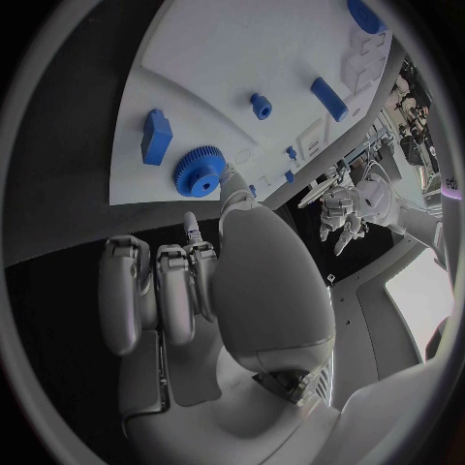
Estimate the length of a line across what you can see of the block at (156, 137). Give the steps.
Actual size ≈ 3.0 cm
Opposite edges: (152, 165), (161, 110)
Size in pixels = √((161 − 152)² + (165 − 110)²) = 56 px
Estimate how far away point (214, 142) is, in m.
0.118
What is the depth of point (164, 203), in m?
0.175
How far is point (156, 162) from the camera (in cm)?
7.1
